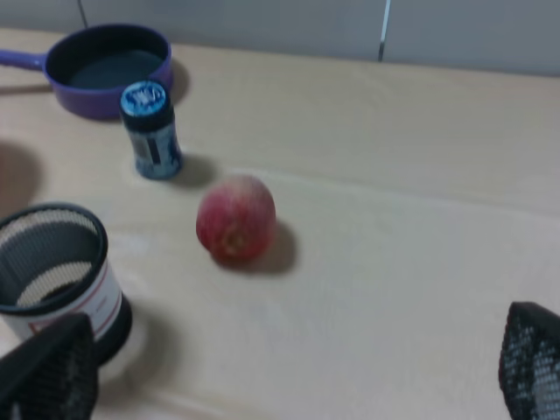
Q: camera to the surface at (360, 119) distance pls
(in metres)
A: 0.606
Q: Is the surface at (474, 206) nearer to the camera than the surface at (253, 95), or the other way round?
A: surface at (474, 206)
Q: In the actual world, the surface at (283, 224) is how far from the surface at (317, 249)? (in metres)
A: 0.043
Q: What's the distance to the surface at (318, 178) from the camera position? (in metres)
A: 0.544
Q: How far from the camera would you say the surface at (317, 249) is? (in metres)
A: 0.483
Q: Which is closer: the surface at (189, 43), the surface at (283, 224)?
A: surface at (283, 224)
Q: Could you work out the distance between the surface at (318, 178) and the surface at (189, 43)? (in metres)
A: 0.314
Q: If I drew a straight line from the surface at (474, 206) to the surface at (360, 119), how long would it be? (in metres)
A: 0.165
